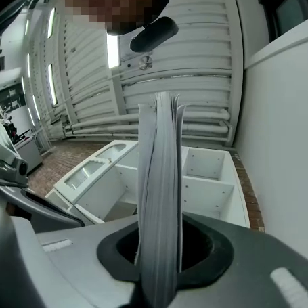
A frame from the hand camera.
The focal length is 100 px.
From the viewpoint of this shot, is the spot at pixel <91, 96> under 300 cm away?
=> Yes
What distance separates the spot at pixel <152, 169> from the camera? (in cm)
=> 7.8 cm
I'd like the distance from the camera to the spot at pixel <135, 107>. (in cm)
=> 184.8 cm
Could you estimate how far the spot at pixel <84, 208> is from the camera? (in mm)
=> 441 mm
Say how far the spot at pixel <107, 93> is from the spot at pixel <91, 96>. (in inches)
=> 21.9 in
